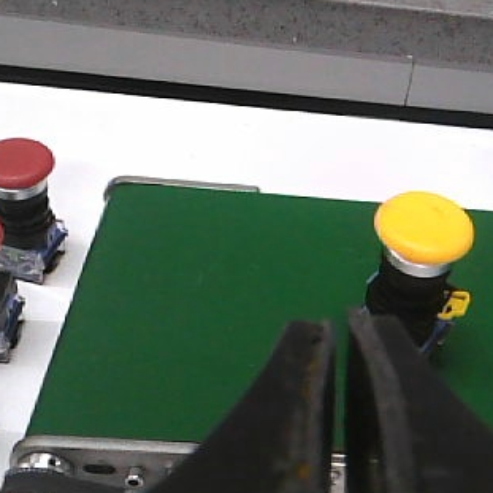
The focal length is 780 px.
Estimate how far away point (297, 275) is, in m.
0.371
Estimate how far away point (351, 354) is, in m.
0.117
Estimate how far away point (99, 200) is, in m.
0.498
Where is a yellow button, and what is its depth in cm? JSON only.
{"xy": [422, 225], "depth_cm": 29.5}
